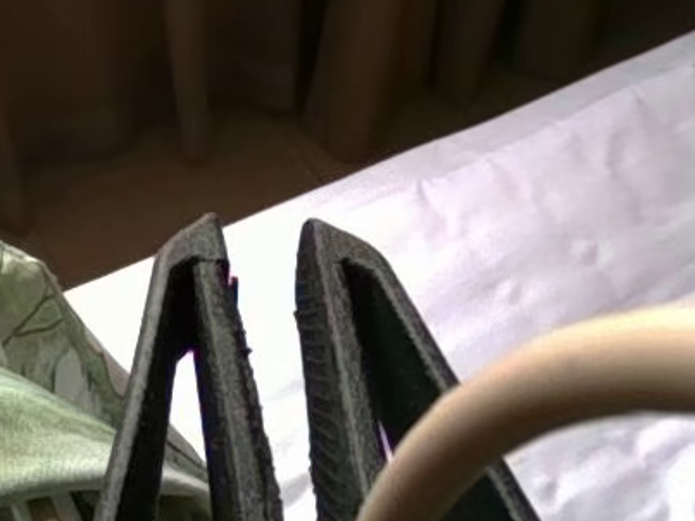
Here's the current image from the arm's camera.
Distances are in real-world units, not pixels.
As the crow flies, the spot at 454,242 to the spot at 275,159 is 108.1 centimetres.
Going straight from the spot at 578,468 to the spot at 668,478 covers 5.5 centimetres.
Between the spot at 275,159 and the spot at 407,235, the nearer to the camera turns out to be the spot at 407,235.
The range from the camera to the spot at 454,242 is 82.9 centimetres.
